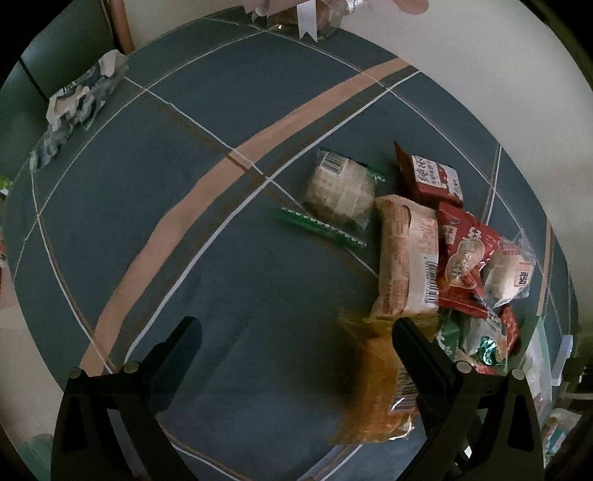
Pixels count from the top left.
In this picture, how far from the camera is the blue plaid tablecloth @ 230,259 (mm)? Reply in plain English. Looking through the camera, the blue plaid tablecloth @ 230,259 is about 161 mm away.
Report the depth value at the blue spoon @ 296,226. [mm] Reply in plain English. This image doesn't seem to have a blue spoon in it.
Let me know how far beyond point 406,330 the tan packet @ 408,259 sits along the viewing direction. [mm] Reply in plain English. The distance from the camera to the tan packet @ 408,259 minus the distance to point 406,330 comes out to 53 mm.
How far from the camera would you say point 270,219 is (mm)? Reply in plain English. Looking through the camera, point 270,219 is about 170 mm away.
